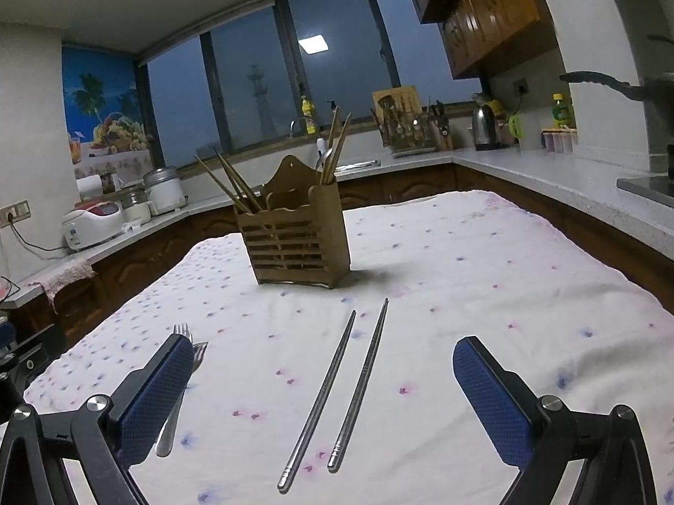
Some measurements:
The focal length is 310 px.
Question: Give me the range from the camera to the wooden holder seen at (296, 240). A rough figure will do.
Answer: About 43 centimeters

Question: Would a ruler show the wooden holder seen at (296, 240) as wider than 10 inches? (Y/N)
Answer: N

